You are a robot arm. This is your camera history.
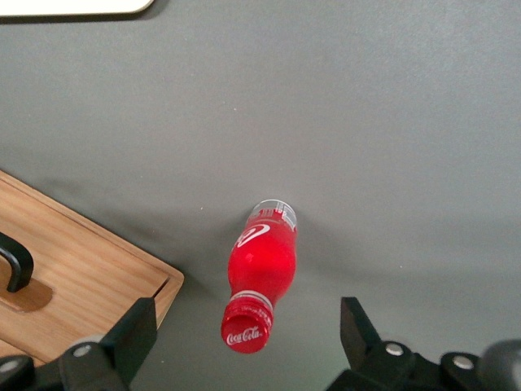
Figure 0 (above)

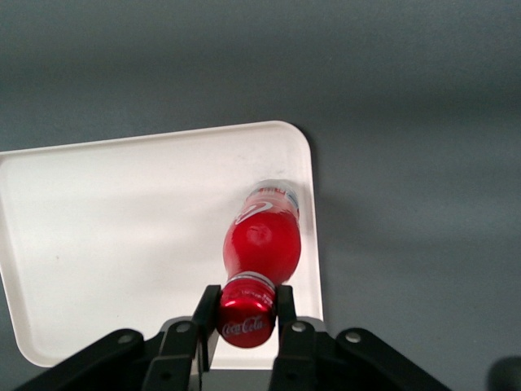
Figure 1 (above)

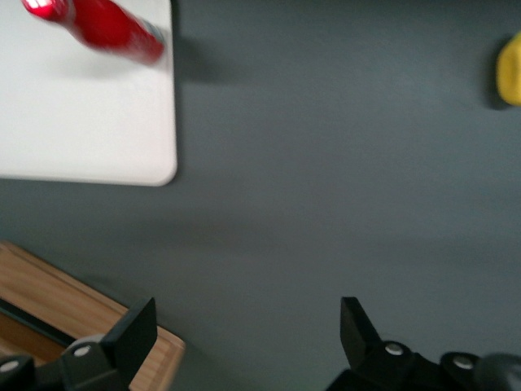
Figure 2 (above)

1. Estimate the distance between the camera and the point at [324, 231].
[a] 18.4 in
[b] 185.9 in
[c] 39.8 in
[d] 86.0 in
a
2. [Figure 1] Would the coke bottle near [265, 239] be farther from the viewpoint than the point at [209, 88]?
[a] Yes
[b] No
b
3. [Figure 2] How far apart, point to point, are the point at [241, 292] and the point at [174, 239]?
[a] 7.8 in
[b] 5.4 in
b
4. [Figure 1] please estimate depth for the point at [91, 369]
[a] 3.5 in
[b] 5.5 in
a
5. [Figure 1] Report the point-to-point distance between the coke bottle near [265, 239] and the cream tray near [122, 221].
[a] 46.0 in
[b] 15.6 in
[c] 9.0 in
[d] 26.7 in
c
